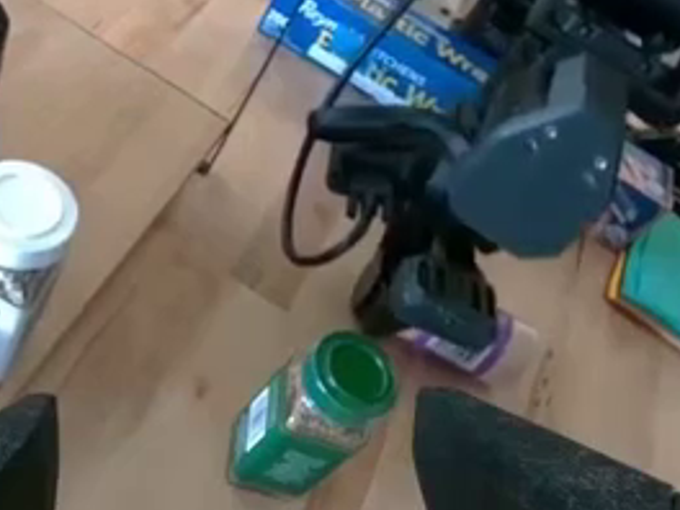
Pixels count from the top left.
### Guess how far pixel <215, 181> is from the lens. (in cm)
In camera coordinates, pixel <215, 181> has a depth of 58.0 cm.

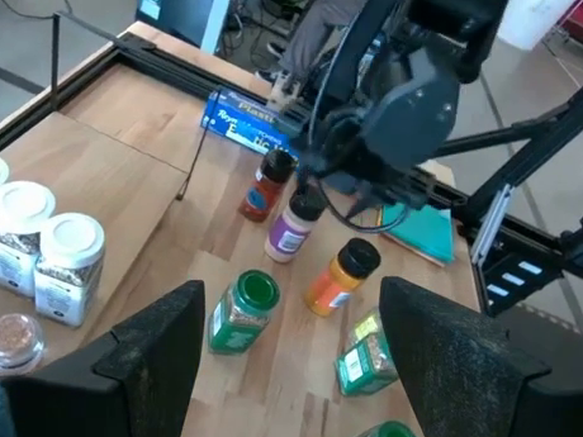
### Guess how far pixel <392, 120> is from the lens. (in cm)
In camera coordinates, pixel <392, 120> has a depth of 32.1 cm.

